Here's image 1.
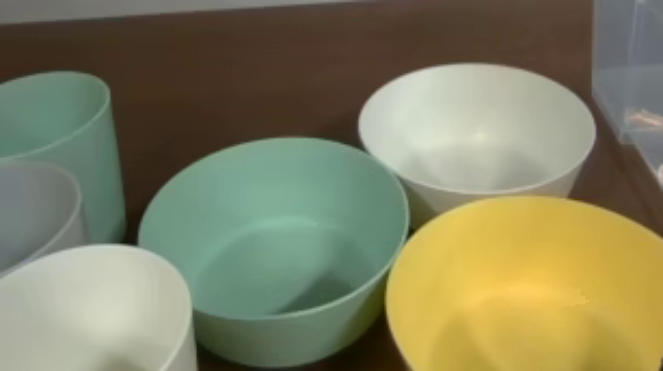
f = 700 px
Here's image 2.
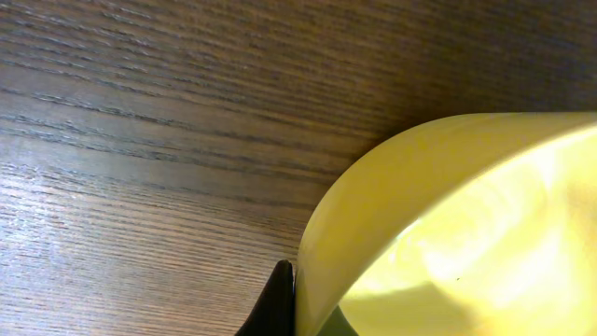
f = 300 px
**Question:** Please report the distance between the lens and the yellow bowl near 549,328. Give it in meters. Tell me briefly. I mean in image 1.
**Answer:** The depth of the yellow bowl near 549,328 is 0.309 meters.

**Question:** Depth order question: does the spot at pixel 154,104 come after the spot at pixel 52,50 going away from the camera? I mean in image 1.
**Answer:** no

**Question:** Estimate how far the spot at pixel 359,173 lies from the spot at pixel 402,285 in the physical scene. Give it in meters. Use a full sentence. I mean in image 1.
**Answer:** The Euclidean distance from the spot at pixel 402,285 to the spot at pixel 359,173 measures 0.077 meters.

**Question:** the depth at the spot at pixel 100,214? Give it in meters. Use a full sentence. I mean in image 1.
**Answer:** The spot at pixel 100,214 appears at a camera distance of 0.332 meters.

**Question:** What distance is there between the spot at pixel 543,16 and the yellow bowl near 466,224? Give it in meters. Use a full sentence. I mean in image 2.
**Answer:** A string stretched from the spot at pixel 543,16 to the yellow bowl near 466,224 would measure 0.067 meters.

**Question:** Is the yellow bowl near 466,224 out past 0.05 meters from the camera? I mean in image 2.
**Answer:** yes

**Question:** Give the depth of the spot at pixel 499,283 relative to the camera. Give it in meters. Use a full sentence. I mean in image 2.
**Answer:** The picture puts the spot at pixel 499,283 at a depth of 0.123 meters.

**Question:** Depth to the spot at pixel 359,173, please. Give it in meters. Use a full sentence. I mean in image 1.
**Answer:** The estimated depth of the spot at pixel 359,173 from the camera is 0.343 meters.

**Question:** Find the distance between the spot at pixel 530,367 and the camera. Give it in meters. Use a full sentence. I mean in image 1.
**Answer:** Along the camera's viewing axis, the spot at pixel 530,367 is 0.296 meters out.

